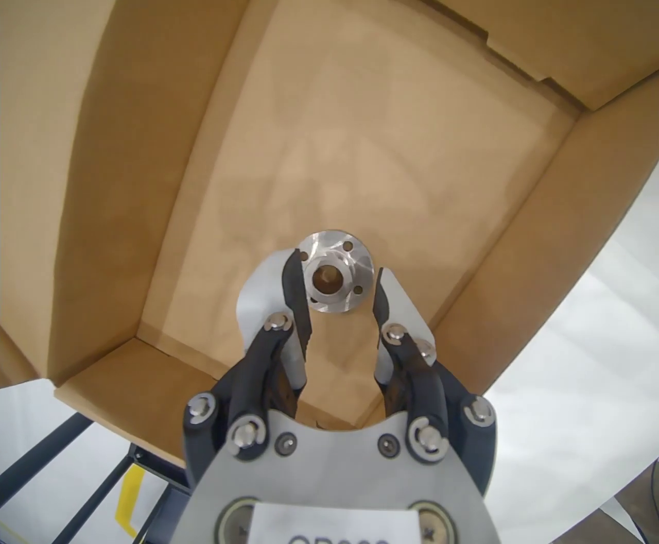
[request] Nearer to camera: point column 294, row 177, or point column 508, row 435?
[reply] point column 294, row 177
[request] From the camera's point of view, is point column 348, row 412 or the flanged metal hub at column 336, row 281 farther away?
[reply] point column 348, row 412
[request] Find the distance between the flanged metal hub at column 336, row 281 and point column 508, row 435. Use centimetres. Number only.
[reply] 20.4
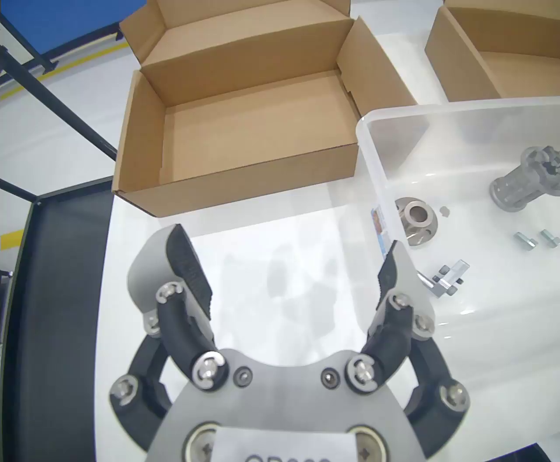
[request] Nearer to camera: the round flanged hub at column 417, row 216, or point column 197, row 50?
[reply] round flanged hub at column 417, row 216
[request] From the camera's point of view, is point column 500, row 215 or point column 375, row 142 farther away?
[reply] point column 500, row 215
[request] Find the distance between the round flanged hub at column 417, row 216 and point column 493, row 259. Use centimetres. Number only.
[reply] 9.6
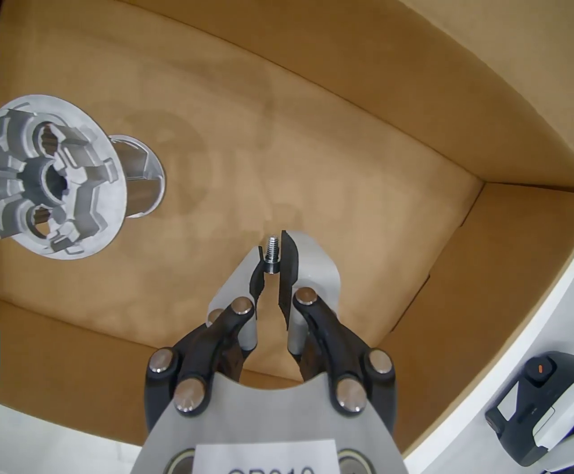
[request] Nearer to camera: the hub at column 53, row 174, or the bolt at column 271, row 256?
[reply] hub
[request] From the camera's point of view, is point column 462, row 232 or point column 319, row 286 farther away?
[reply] point column 462, row 232
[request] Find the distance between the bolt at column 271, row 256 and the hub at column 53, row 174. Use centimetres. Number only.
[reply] 9.7
